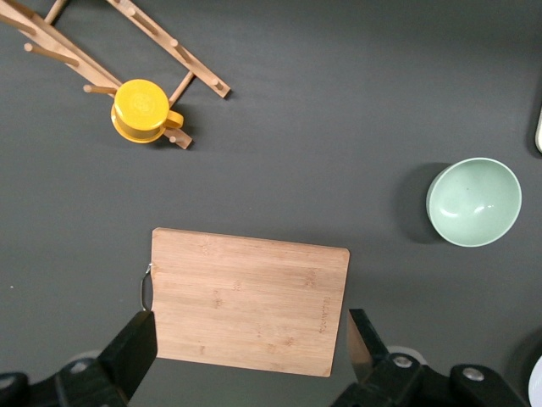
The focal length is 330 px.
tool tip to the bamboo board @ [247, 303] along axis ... 39 cm
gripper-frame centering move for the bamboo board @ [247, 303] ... left by 3 cm and down by 14 cm
